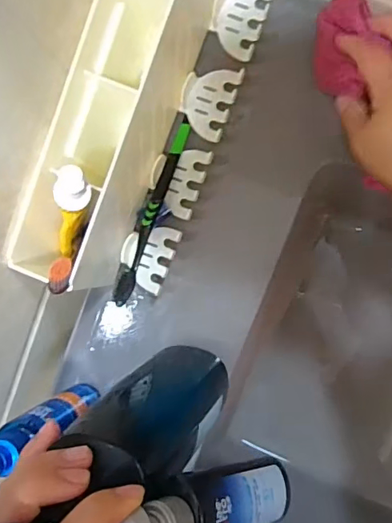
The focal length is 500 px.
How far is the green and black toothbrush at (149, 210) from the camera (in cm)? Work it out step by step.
Edge pixels: (186, 115), (117, 306)
Real size parallel to the image plane ~ 17.1 cm
Apparent size = sqrt((186 - 117)**2 + (306 - 115)**2) = 203 px
Depth = focal length * real size / apparent size = 500 * 17.1 / 203 = 42.1 cm
